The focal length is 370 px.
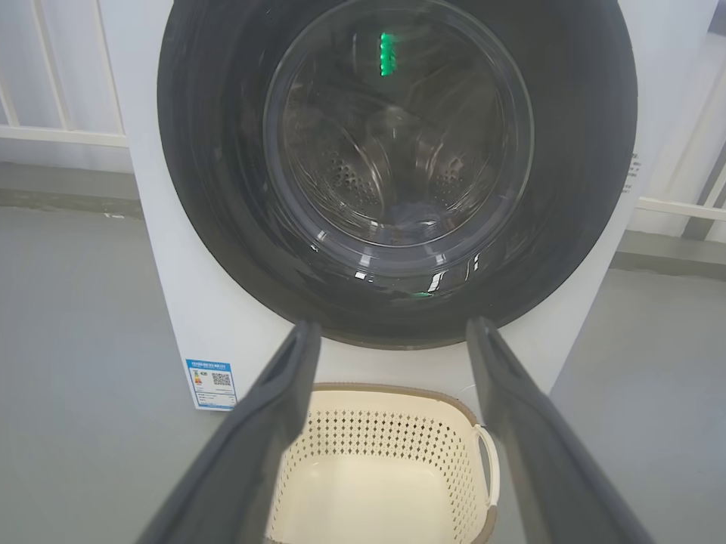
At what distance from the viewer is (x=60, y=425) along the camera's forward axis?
607mm

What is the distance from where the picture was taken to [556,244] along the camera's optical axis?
38.8 centimetres

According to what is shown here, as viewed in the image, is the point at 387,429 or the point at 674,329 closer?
the point at 387,429

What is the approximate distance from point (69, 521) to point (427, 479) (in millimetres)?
475

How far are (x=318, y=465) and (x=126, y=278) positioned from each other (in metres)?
0.65

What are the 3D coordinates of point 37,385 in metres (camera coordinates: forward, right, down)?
(0.662, -0.552, 0.194)

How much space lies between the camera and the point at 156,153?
411 mm

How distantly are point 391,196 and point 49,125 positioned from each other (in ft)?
4.04

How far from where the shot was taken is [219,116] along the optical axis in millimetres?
374

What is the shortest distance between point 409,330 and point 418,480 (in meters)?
0.26

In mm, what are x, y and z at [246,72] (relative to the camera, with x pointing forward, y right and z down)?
(359, -111, -193)

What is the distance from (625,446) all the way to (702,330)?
0.61 metres

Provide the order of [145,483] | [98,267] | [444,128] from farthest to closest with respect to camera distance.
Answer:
[98,267], [145,483], [444,128]

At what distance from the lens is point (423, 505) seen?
0.52 metres

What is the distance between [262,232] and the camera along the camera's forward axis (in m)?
0.43

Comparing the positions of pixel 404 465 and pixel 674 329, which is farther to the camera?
pixel 674 329

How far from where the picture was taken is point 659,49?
0.32m

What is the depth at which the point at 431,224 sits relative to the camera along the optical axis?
1.527 ft

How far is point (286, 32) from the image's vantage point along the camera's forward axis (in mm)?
344

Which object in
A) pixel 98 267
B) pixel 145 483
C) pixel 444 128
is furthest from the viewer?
pixel 98 267

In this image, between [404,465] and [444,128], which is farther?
[404,465]

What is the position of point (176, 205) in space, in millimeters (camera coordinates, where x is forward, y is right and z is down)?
(443, -213, -77)

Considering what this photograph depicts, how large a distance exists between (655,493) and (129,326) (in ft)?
3.28
